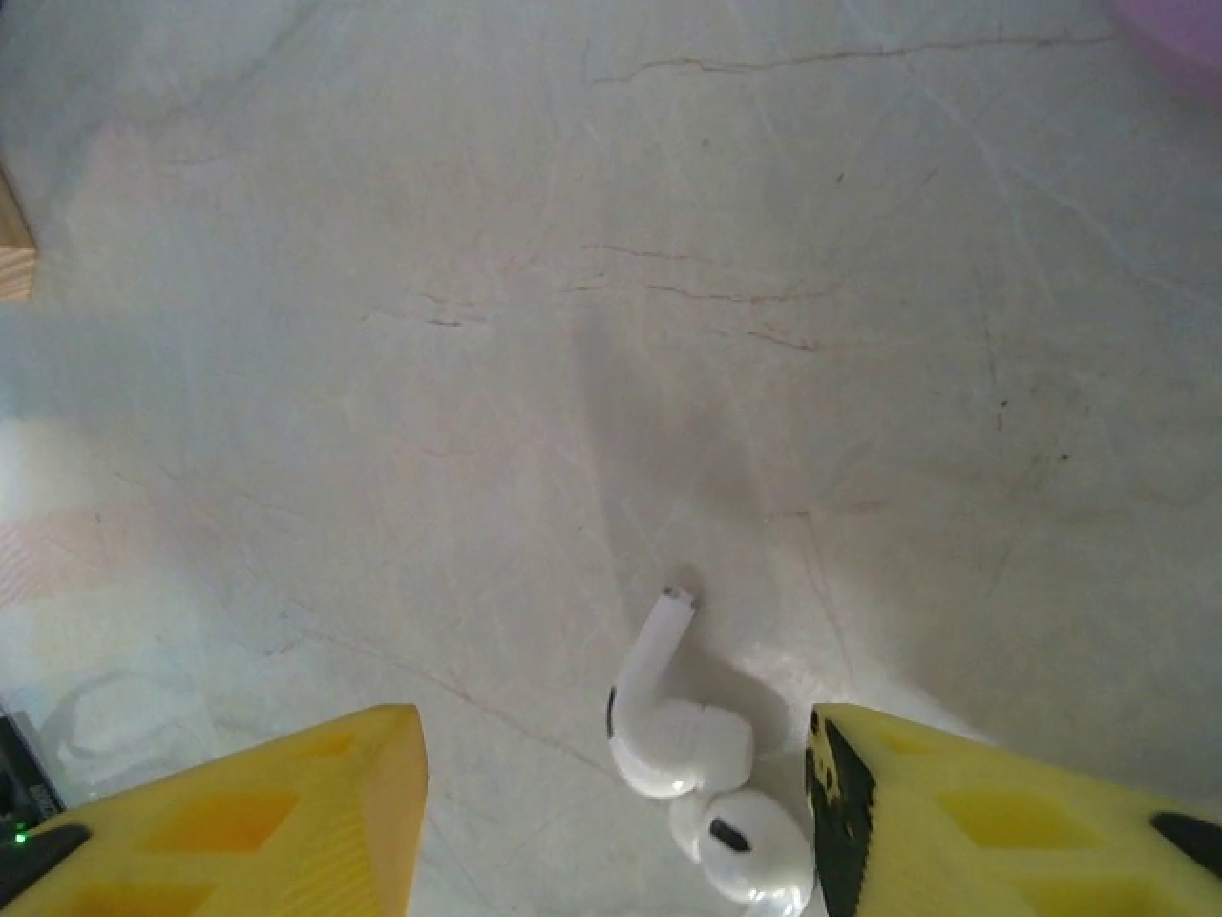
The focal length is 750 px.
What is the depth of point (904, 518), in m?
0.099
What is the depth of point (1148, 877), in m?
0.056
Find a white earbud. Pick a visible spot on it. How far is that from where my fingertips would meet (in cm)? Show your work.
Where the fingertips would meet: pixel (614, 744), depth: about 9.3 cm
White earbud: pixel (753, 854), depth: about 10.6 cm
Ahead = object depth - fingertip depth = 10.6 - 9.3 = 1.3 cm
Right of the fingertips: about 2.0 cm
Down from the fingertips: about 2.1 cm
Distance = sqrt(ahead^2 + right^2 + down^2) = sqrt(1.3^2 + 2.0^2 + 2.1^2) = 3.2 cm
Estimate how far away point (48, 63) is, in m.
0.253
